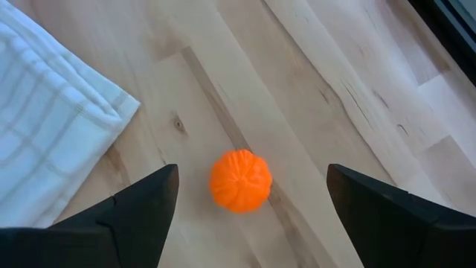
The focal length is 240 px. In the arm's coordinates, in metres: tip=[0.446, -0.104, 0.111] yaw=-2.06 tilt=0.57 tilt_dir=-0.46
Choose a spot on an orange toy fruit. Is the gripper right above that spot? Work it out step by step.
Orange toy fruit: at (239, 181)
Where the gripper would land: (253, 178)
Offset right in the image: about -0.010 m
Offset up in the image: about -0.002 m
Image right, in the arm's axes = (cos(yaw), sin(yaw)) = (cos(-2.06), sin(-2.06)) = (-0.470, -0.883)
Image up, in the arm's axes = (-sin(yaw), cos(yaw)) = (0.883, -0.470)
Move = offset right * image right + offset up * image up = -0.010 * (-0.470, -0.883) + (-0.002) * (0.883, -0.470) = (0.003, 0.010) m
New position = tip + move = (0.446, -0.104) + (0.003, 0.010) = (0.449, -0.094) m
Length of the move = sqrt(0.003^2 + 0.010^2) = 0.010 m
Lined up (within 0.02 m)? 0.010 < 0.02, so yes
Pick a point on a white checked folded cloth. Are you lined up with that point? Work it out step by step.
White checked folded cloth: at (51, 127)
Where the gripper would land: (253, 178)
Offset right in the image: about -0.160 m
Offset up in the image: about 0.039 m
Image right, in the arm's axes = (cos(yaw), sin(yaw)) = (cos(-2.06), sin(-2.06)) = (-0.470, -0.883)
Image up, in the arm's axes = (-sin(yaw), cos(yaw)) = (0.883, -0.470)
Move = offset right * image right + offset up * image up = -0.160 * (-0.470, -0.883) + 0.039 * (0.883, -0.470) = (0.110, 0.123) m
New position = tip + move = (0.446, -0.104) + (0.110, 0.123) = (0.556, 0.019) m
Length of the move = sqrt(0.110^2 + 0.123^2) = 0.165 m
Lined up (within 0.02 m)? 0.165 >= 0.02, so no
